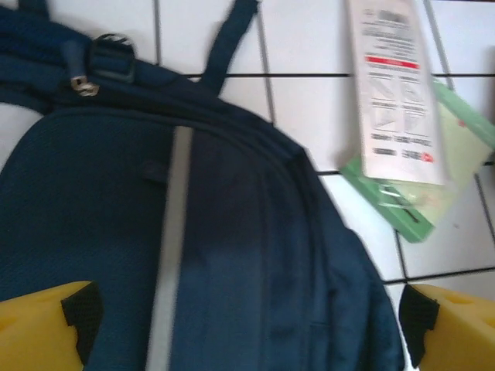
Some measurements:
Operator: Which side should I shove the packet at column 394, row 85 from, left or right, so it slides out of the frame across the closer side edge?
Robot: Left.
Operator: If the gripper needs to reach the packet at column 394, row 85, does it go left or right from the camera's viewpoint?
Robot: Right.
